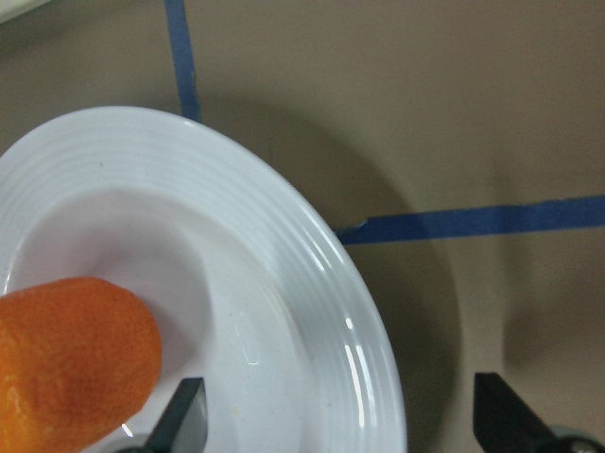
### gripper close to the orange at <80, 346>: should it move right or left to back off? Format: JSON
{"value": "right"}

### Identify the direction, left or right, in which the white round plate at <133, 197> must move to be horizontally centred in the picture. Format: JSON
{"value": "right"}

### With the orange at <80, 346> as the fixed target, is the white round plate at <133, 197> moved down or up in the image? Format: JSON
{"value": "down"}

